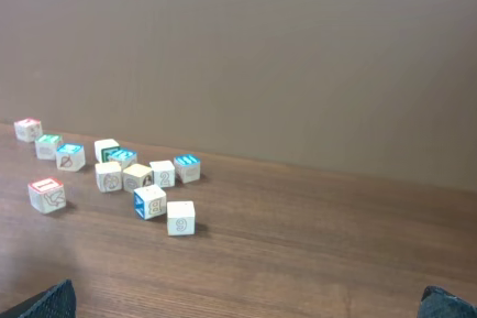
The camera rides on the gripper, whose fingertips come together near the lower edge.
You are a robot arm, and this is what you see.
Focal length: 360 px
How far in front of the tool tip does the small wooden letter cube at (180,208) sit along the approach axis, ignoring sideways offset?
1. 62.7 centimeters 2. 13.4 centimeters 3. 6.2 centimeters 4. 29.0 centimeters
4
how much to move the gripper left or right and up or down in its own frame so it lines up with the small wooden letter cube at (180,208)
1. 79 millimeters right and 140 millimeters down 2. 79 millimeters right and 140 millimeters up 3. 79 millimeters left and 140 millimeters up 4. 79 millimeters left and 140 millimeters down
4
